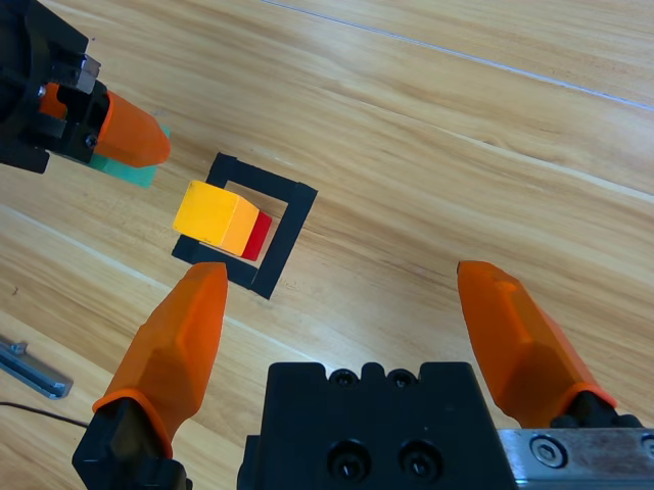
Prompt: Compare the depth of the point at (19, 348) and the point at (550, 308). Which is farther? Format: JSON
Response: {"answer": "point at (19, 348)"}

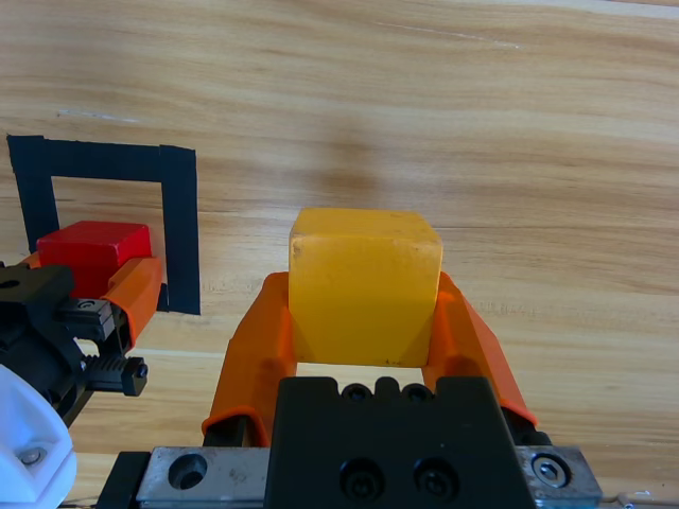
Prompt: Compare the depth of the point at (588, 422) and the point at (20, 105). Which is farther? Format: JSON
Response: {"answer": "point at (588, 422)"}

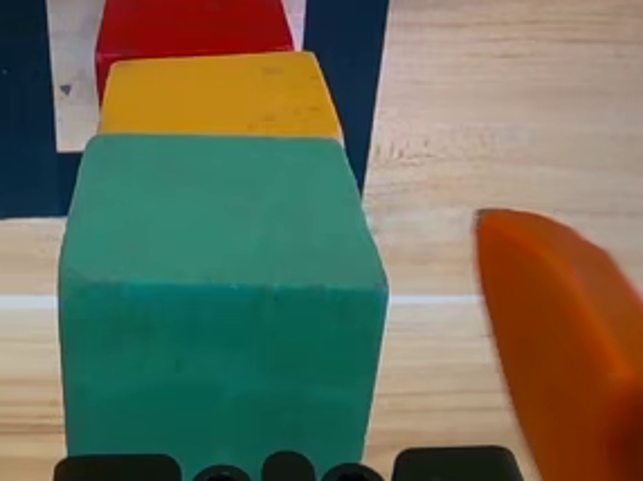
Prompt: Compare the depth of the point at (102, 466) and the point at (34, 405). Which is farther? Format: JSON
Response: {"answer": "point at (34, 405)"}

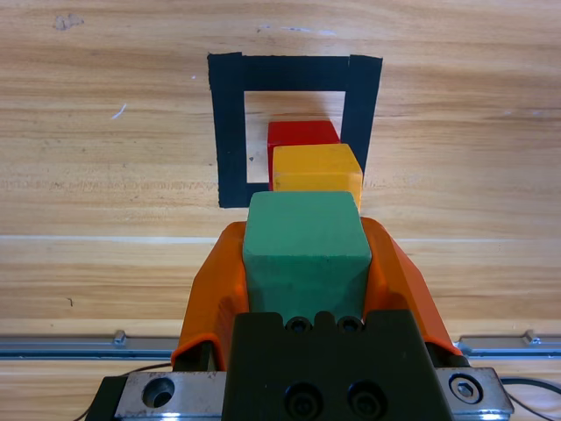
Prompt: Compare the depth of the point at (94, 354) and the point at (203, 52). Which is farther? Format: JSON
Response: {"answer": "point at (94, 354)"}

